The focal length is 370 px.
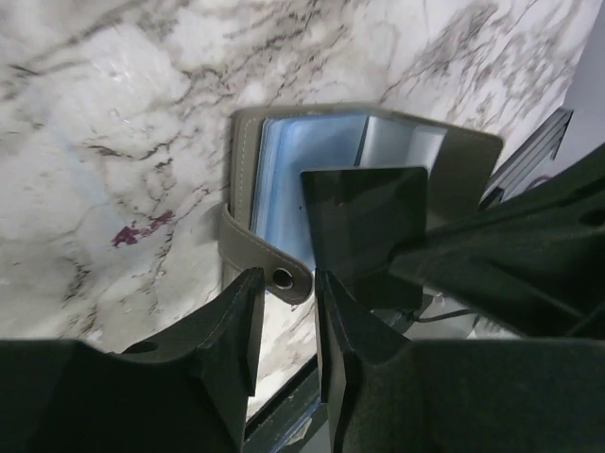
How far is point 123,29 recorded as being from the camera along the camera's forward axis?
0.109 meters

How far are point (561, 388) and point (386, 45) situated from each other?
202 millimetres

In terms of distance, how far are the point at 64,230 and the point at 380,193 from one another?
12.4 centimetres

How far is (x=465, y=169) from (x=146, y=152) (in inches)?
5.97

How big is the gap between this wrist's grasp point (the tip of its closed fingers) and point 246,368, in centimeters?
5.1

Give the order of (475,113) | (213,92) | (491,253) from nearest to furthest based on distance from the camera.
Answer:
(213,92)
(491,253)
(475,113)

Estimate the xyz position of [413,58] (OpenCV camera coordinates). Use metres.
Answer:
(0.065, -0.103, 0.221)

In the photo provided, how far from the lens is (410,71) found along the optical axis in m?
0.225

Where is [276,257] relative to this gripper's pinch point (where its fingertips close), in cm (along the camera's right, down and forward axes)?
(-0.5, -0.8, -0.2)

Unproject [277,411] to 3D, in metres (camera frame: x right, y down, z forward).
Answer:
(-0.025, 0.159, 0.324)

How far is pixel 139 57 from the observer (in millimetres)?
115

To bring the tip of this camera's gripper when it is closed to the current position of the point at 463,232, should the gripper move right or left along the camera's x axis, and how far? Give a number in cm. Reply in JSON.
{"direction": "right", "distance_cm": 7.7}

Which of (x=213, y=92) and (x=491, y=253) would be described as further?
(x=491, y=253)

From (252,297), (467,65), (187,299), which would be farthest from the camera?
(467,65)

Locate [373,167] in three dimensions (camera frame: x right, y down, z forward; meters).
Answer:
(0.030, -0.028, 0.163)

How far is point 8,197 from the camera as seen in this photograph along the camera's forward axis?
10.8cm

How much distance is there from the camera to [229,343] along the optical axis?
8.2 cm

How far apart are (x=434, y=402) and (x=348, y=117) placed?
0.554ft

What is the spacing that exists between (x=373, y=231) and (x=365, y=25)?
10.1 centimetres

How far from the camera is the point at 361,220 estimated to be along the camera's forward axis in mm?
173

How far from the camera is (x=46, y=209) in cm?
11.7

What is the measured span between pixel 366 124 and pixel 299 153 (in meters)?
0.050

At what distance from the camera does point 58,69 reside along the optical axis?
0.102 metres

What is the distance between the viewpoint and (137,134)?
0.414 ft

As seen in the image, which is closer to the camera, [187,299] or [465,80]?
[187,299]

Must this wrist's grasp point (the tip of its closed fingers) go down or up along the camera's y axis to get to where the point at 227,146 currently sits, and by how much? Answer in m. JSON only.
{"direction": "up", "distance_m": 0.054}

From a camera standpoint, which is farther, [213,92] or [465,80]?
[465,80]
